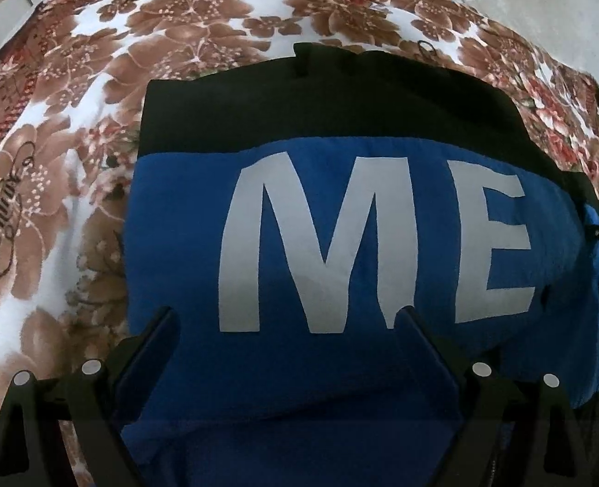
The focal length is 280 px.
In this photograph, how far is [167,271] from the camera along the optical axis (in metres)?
0.143

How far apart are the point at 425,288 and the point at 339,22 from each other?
0.424 m

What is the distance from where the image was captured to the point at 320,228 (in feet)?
0.481

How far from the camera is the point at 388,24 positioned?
38.2 centimetres

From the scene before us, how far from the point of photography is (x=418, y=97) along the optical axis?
0.649 ft

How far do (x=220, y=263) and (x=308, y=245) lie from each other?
46 mm

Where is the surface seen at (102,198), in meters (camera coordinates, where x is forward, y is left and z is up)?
(0.176, 0.149, 0.034)

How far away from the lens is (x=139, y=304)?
0.138m

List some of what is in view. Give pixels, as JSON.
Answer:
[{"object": "floral bedspread", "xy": [28, 205]}]

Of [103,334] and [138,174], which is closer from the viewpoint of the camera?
[103,334]

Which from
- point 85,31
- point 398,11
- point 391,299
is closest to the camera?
point 391,299

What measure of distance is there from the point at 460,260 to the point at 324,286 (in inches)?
3.21

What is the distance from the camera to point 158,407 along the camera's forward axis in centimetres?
11.3

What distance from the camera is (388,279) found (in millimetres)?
141

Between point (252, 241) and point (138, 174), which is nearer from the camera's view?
point (252, 241)

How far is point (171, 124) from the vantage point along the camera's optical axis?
0.605 feet

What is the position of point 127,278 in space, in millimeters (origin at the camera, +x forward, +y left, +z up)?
(145, 101, -22)

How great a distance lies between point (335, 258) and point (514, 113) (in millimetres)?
285
